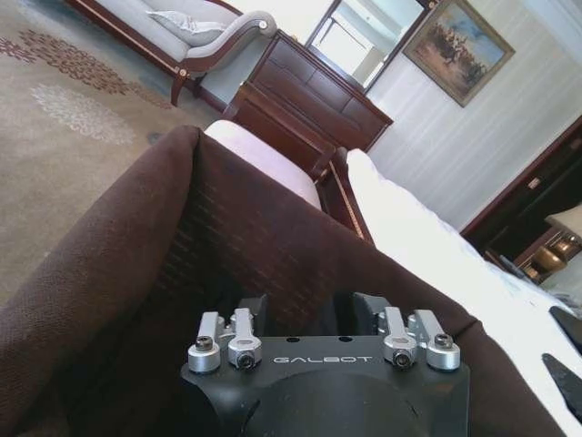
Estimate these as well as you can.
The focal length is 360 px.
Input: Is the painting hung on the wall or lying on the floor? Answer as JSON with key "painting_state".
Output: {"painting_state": "hung on the wall"}
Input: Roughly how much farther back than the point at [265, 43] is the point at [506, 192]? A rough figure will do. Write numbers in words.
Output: sixty-four centimetres
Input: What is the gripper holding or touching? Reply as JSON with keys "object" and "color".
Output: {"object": "cloth", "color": "dark brown"}
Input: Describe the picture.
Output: A tilted wrist-camera view shows a black and silver robot gripper at a dark brown cloth in a carpeted bedroom with a white-covered bed, wooden furniture, a chaise-style sofa and a framed painting.
